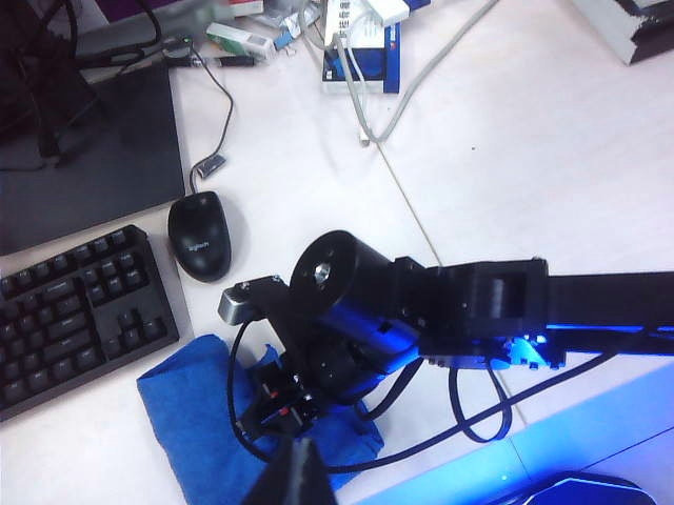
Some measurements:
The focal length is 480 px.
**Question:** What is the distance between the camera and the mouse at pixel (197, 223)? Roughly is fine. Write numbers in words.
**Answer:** five hundred twelve millimetres

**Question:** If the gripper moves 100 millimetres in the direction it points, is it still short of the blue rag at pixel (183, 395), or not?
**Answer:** yes

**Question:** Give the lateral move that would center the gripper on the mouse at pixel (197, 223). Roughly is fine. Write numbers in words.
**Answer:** left: one hundred fifty-three millimetres

